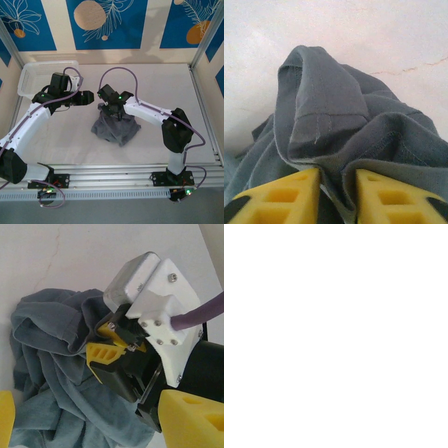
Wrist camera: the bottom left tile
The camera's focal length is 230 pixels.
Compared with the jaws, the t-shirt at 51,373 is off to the left.
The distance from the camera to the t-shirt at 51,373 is 25 cm.
